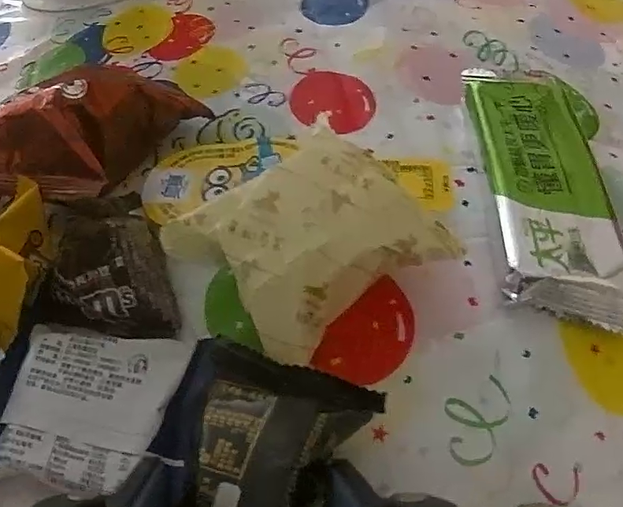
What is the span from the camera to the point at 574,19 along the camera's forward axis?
305 millimetres

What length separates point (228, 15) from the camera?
0.33m

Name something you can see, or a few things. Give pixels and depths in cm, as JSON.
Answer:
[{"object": "green bar", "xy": [550, 191], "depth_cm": 20.2}]

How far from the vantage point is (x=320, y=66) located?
0.942 feet

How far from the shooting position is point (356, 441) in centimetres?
17.3

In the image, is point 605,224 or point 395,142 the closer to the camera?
point 605,224

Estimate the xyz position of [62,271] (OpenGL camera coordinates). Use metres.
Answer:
(-0.084, -0.005, -0.187)

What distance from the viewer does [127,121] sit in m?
0.23

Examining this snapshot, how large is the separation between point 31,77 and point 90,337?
213 millimetres

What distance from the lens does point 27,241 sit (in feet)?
0.62

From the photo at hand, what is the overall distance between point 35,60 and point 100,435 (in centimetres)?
26.6

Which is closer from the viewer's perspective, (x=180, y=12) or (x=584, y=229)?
(x=584, y=229)

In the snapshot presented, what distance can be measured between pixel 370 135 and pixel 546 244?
9.6 cm

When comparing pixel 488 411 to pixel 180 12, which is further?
pixel 180 12

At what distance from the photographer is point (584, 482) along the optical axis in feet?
0.52

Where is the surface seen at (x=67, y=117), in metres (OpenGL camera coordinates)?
(-0.089, 0.053, -0.201)

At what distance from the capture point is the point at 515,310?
19.6 centimetres

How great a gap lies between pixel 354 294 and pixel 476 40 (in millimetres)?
182
